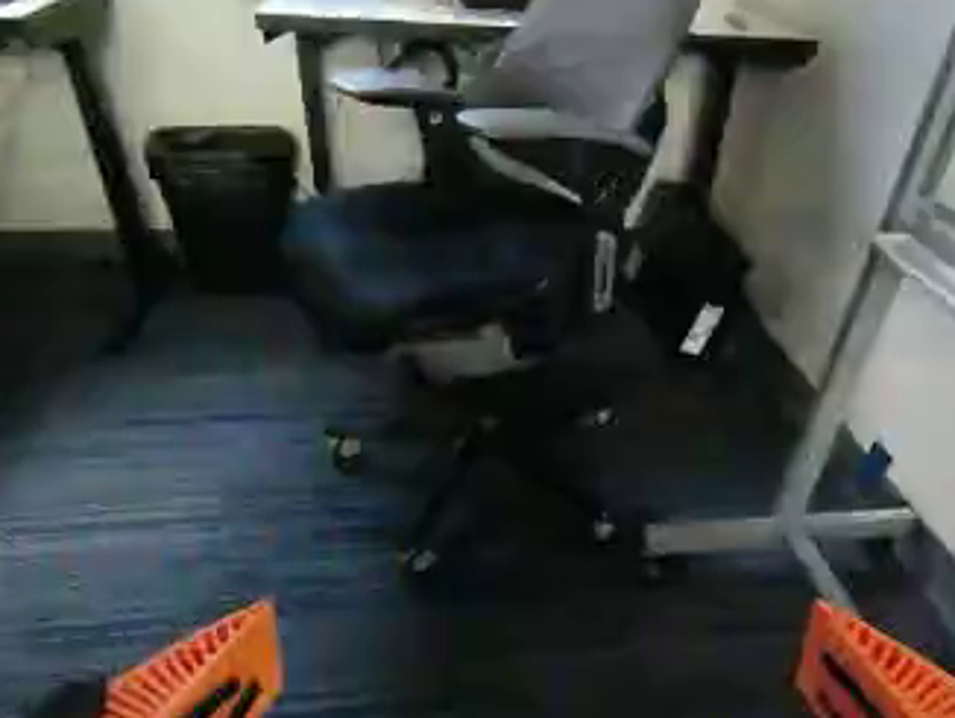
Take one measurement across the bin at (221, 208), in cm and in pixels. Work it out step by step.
Physical span ≈ 46.2 cm
Edge pixels: (221, 127), (221, 291)
Span in the image = 291 − 127 = 164 px
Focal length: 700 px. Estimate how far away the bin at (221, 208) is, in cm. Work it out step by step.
Distance from the camera = focal length × physical span / span in the image = 700 × 46.2 / 164 = 197.2 cm
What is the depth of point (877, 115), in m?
1.440
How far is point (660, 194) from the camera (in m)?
2.287
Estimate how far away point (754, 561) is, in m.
1.399
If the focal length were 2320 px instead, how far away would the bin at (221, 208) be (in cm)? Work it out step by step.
Distance from the camera = focal length × physical span / span in the image = 2320 × 46.2 / 164 = 653.6 cm
